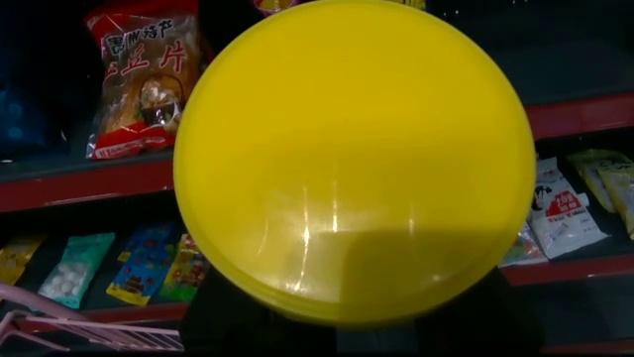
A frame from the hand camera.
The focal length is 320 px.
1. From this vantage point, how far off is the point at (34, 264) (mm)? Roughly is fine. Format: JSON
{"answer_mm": 1012}
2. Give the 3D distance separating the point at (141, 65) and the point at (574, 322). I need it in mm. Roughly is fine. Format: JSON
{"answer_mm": 1182}
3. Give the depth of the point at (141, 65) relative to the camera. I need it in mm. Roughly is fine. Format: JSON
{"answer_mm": 453}
